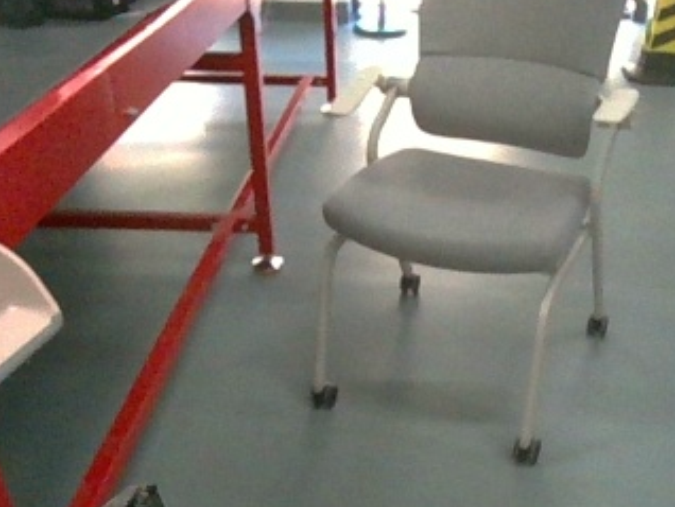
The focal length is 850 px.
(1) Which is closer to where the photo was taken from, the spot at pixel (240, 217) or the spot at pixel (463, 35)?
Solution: It's the spot at pixel (463, 35).
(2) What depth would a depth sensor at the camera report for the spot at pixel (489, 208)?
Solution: It's roughly 151 centimeters from the lens.
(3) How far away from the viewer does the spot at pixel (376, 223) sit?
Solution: The camera is 148 centimeters from the spot at pixel (376, 223).
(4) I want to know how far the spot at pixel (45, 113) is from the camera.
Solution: About 101 centimeters from the camera.
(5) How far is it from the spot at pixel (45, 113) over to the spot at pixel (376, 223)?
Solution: 62 centimeters
